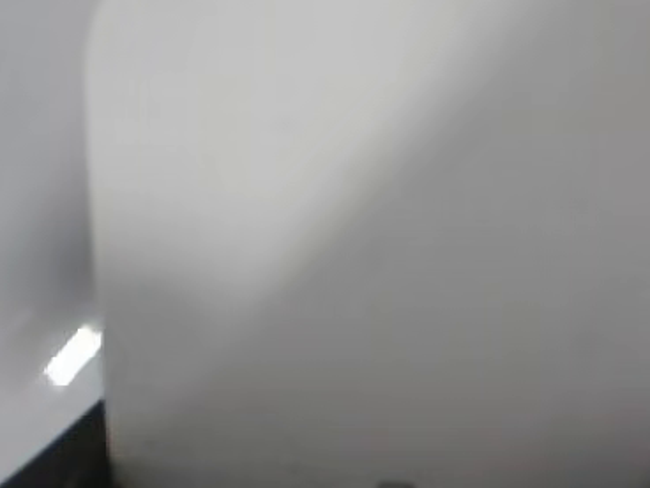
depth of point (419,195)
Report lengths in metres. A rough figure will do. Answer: 0.08
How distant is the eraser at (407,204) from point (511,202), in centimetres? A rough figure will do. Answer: 1
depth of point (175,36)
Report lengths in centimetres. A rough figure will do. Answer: 8
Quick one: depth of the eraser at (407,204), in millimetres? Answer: 83
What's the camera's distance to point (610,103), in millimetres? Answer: 79
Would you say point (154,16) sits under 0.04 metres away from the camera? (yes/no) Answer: No
